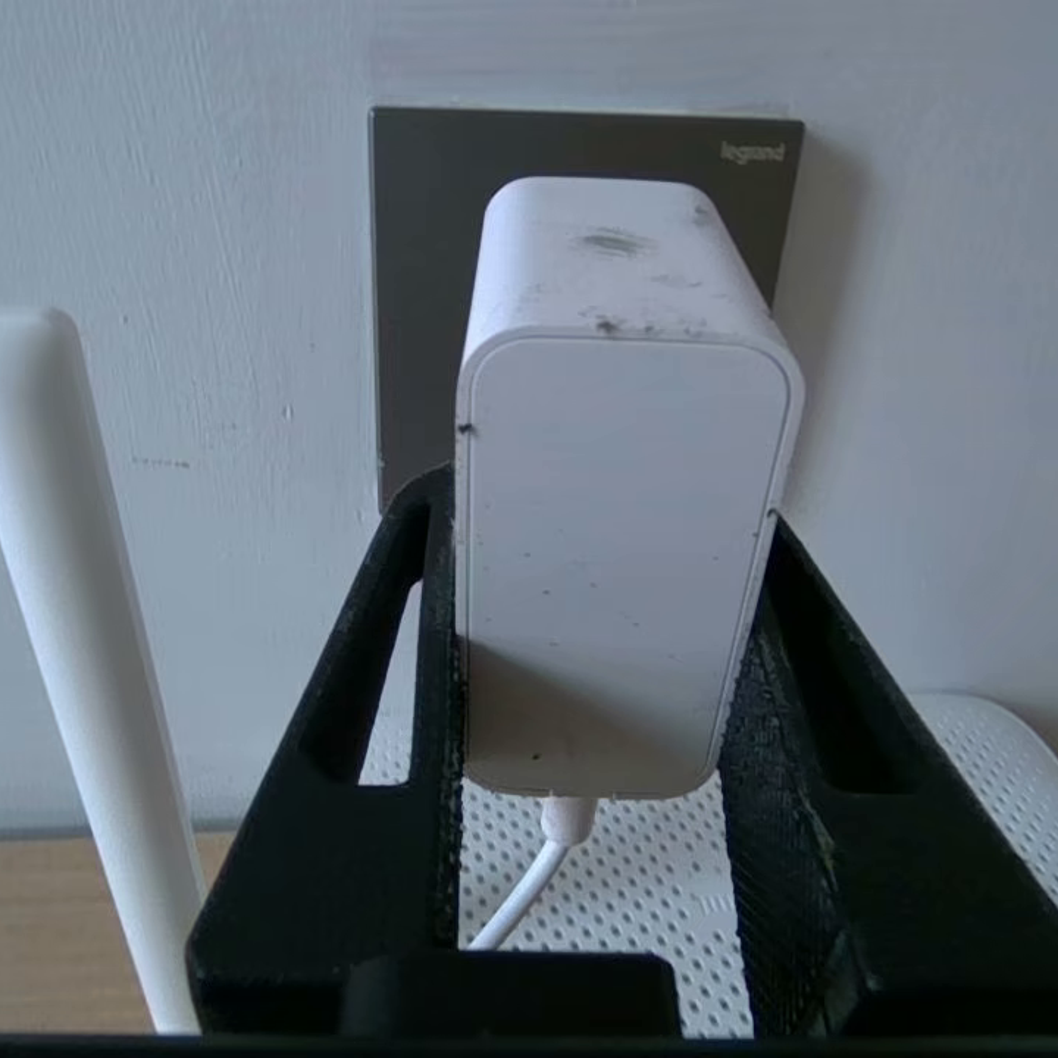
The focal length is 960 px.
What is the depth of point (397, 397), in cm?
21.5
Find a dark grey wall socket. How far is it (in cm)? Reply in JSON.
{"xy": [445, 152], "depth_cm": 18.9}
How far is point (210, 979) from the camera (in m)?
0.065
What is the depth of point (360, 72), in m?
0.191
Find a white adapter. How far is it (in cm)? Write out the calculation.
Pixel: (629, 384)
Endpoints: (457, 479), (779, 499)
Size in pixels = sqrt((779 - 457)**2 + (499 - 479)**2) = 323 px
Real size ~ 3.0 cm
Distance = focal length * real size / size in pixels = 960 * 3.0 / 323 = 8.9 cm
